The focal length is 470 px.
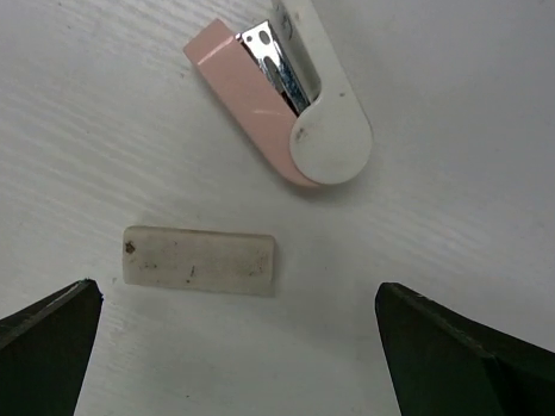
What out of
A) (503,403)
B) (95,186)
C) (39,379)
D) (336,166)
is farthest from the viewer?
(95,186)

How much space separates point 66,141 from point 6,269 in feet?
0.181

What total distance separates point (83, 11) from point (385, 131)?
115 mm

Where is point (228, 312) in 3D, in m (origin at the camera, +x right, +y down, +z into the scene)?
(-0.019, 0.040, 0.178)

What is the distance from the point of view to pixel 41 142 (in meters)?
0.166

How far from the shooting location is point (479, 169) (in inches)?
6.96

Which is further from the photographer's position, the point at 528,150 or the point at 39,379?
the point at 528,150

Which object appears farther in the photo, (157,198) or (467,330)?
(157,198)

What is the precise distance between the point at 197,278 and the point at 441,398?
0.296 feet

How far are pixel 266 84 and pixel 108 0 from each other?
0.067 metres

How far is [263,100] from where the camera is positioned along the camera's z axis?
146mm

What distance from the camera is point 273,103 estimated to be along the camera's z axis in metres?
0.146

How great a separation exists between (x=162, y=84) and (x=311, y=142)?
0.196ft

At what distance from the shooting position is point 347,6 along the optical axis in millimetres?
167

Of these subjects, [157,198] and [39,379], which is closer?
[39,379]

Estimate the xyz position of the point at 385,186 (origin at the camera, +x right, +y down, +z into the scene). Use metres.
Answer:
(0.039, -0.008, 0.175)

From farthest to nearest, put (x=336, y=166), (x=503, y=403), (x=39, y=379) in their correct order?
(x=336, y=166) > (x=39, y=379) > (x=503, y=403)

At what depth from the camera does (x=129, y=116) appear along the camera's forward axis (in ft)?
0.547

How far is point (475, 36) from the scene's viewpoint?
0.171m

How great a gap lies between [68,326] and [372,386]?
12.0cm

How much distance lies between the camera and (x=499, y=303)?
0.184m

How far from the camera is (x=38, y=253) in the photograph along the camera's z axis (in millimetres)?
170

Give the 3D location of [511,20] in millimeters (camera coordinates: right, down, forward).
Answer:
(80, -64, 171)
